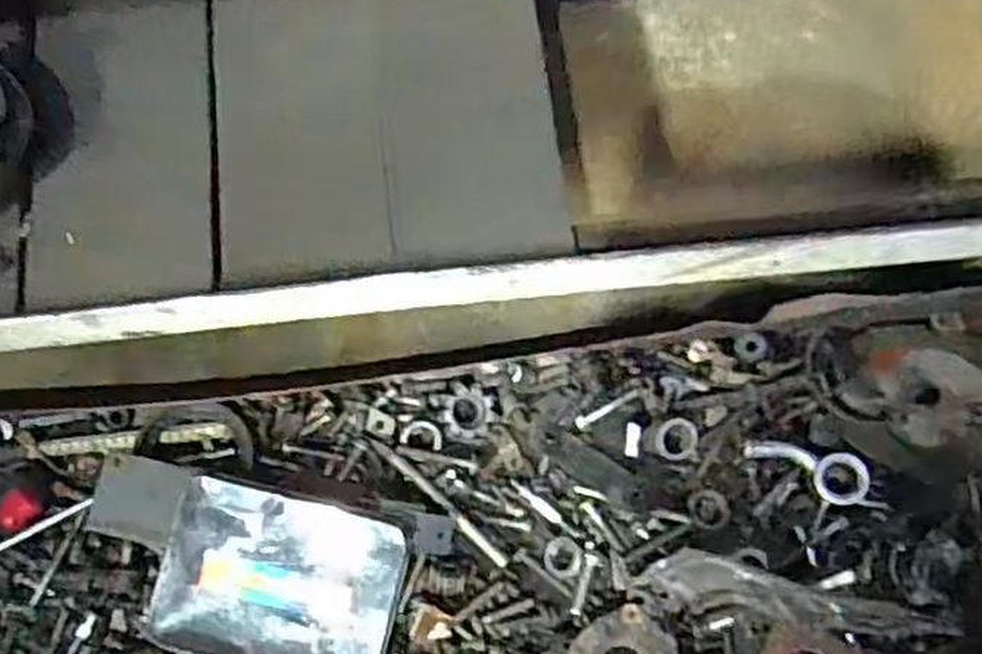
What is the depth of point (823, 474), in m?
0.49
